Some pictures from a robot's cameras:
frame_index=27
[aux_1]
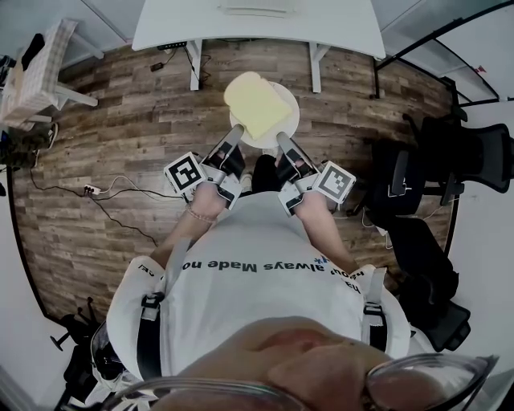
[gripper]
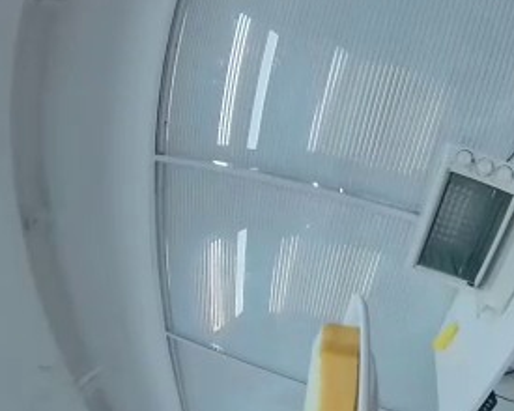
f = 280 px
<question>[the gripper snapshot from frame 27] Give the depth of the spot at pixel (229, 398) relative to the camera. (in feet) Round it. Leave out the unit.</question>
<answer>6</answer>
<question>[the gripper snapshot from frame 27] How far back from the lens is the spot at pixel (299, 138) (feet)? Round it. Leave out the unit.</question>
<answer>4</answer>
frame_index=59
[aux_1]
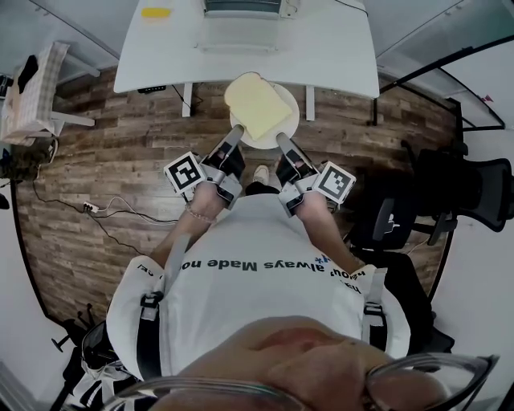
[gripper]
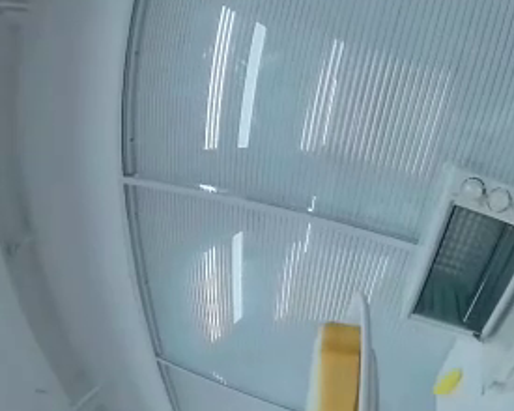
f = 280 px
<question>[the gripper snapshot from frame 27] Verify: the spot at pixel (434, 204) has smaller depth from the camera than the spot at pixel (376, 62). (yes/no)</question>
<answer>Yes</answer>
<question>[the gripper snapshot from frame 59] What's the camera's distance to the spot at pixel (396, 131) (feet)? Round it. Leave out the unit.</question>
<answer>3</answer>
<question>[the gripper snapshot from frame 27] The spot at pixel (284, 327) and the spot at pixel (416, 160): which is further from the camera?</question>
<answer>spot at pixel (284, 327)</answer>
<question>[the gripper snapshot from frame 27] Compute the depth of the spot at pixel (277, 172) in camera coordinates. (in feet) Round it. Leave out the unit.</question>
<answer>4</answer>
